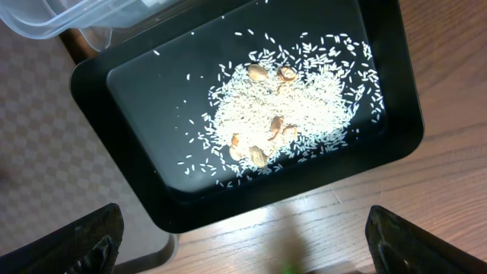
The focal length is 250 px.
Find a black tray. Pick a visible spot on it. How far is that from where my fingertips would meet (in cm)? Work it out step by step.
Where the fingertips would meet: pixel (240, 226), depth ~ 9.5 cm
Black tray: pixel (131, 87), depth ~ 24.6 cm
Ahead = object depth - fingertip depth = 24.6 - 9.5 = 15.1 cm
Right of the fingertips ~ -10.9 cm
Down from the fingertips ~ -8.3 cm
Total distance = sqrt(ahead**2 + right**2 + down**2) = sqrt(15.1**2 + (-10.9)**2 + (-8.3)**2) = 20.4 cm
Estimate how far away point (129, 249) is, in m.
0.317
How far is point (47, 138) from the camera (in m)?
0.268
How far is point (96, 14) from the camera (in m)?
0.142
